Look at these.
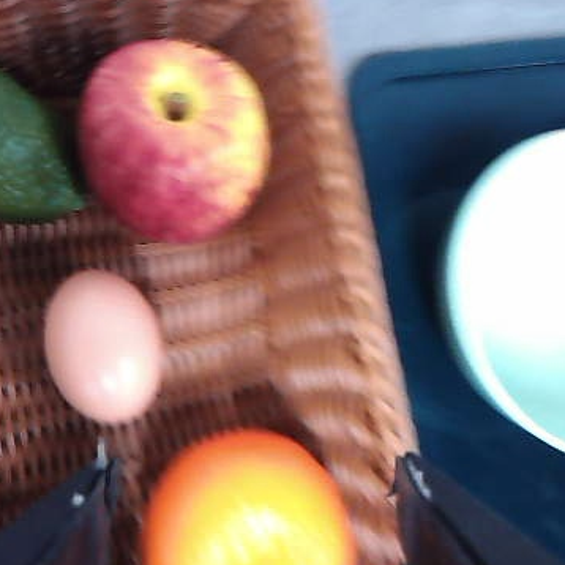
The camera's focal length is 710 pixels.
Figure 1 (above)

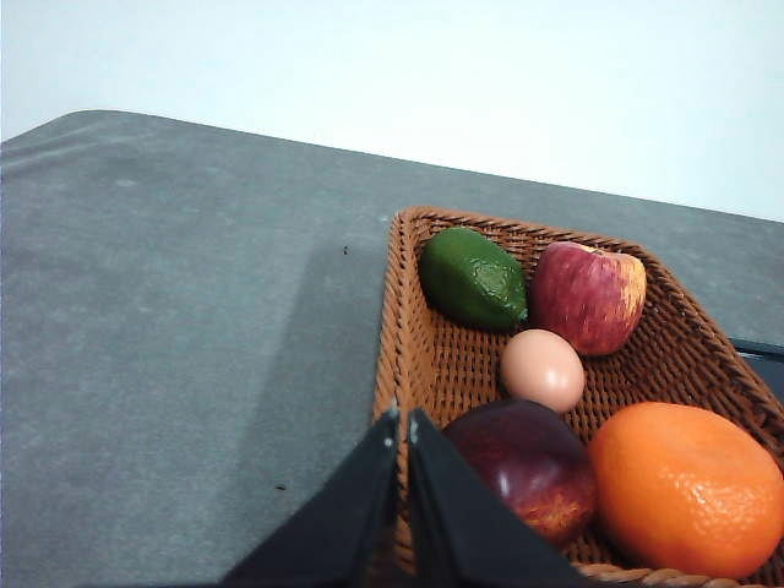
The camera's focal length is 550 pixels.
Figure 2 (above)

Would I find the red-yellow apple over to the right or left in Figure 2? right
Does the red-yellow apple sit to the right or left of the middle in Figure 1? left
